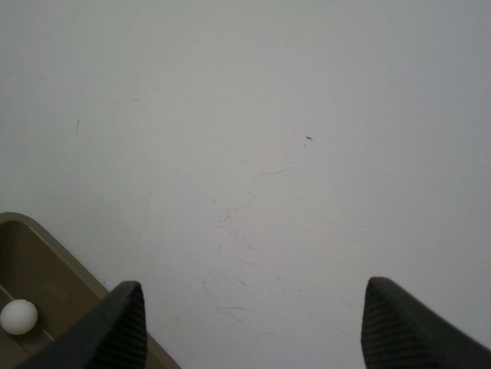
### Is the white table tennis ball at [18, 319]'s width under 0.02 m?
No

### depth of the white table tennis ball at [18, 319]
~0.527 m

